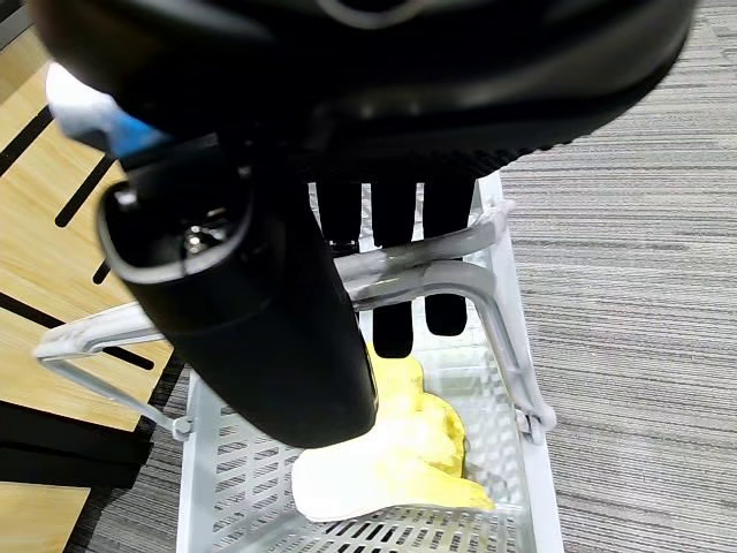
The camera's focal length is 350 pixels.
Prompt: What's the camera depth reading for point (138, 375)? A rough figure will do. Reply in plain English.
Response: Point (138, 375) sits 61 cm from the camera.

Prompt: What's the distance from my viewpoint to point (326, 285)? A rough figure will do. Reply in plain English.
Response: From the lens, point (326, 285) is about 7 cm away.

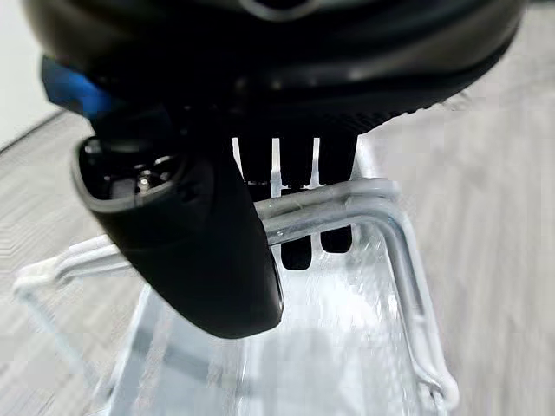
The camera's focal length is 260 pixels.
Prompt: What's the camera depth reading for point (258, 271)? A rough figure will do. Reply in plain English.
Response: Point (258, 271) sits 8 cm from the camera.

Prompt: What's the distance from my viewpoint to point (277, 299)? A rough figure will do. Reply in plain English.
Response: From the lens, point (277, 299) is about 9 cm away.

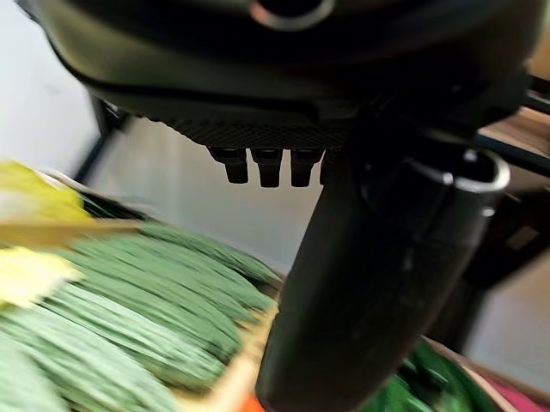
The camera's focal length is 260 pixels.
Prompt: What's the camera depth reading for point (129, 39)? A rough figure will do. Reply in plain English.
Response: Point (129, 39) sits 4 cm from the camera.

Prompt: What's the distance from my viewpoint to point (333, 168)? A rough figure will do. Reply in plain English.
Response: From the lens, point (333, 168) is about 6 cm away.

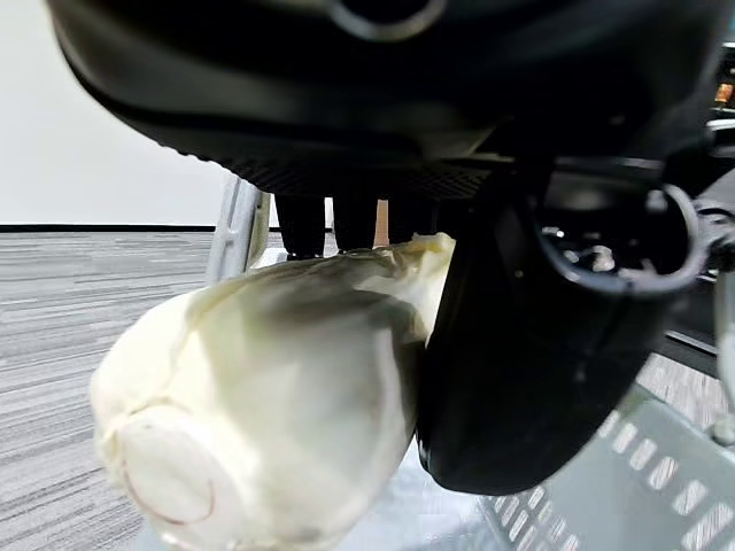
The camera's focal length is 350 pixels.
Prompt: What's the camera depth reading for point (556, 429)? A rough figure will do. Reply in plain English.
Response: Point (556, 429) sits 6 cm from the camera.

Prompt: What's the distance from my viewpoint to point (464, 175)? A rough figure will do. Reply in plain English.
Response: From the lens, point (464, 175) is about 7 cm away.

